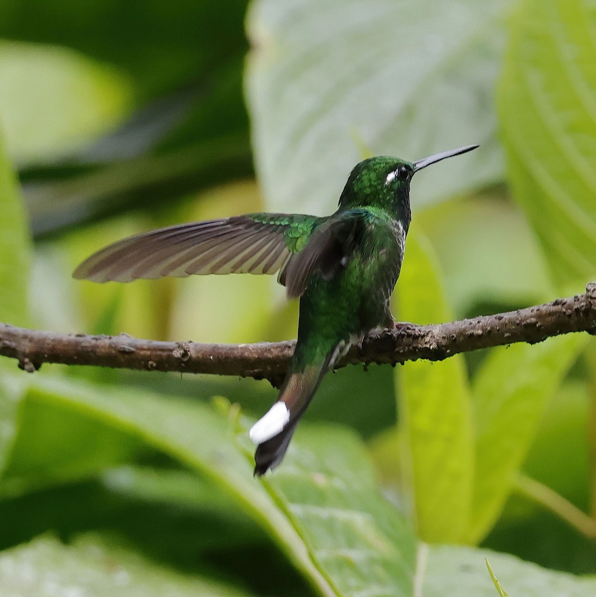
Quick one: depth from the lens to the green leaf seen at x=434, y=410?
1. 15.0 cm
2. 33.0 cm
2.
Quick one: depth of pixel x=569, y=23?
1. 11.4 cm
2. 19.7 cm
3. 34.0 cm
3.
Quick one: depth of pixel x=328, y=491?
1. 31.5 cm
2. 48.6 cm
1.
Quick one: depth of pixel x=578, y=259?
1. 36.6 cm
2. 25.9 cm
1.
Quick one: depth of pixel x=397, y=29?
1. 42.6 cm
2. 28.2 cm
1.
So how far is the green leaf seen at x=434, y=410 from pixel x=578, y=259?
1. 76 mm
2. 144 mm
1.
